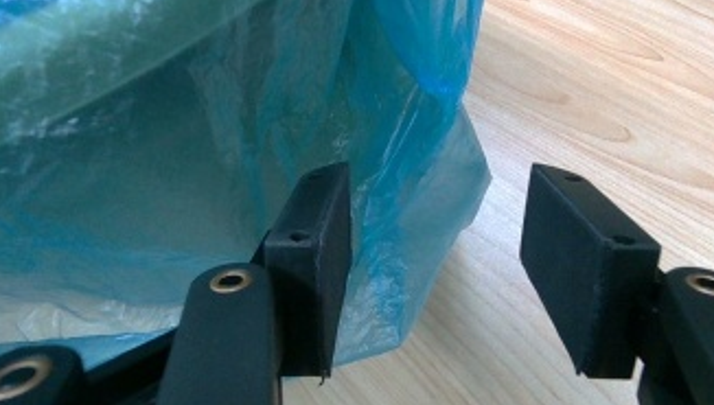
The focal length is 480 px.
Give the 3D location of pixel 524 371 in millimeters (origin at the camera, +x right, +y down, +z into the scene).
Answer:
(74, 74, 207)

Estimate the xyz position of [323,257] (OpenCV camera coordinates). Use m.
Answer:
(-0.005, 0.008, 0.075)

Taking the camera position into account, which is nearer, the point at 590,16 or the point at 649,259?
the point at 649,259

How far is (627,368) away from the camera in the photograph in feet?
0.250

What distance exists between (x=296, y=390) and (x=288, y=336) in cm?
16.3

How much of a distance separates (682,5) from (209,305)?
35.3 cm

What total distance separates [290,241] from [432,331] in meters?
0.168

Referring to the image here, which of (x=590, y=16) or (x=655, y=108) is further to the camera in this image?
(x=590, y=16)

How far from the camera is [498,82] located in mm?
289

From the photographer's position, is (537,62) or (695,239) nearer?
(695,239)

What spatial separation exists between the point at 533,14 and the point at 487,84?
0.231ft

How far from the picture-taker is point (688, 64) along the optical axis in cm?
26.6

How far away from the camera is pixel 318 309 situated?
7.4 cm

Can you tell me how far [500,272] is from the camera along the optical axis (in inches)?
9.10

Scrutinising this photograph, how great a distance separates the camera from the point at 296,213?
8.1 cm

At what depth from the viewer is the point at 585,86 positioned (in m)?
0.273

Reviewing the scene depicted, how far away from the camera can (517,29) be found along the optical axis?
1.008 feet

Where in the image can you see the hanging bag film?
[410, 171]
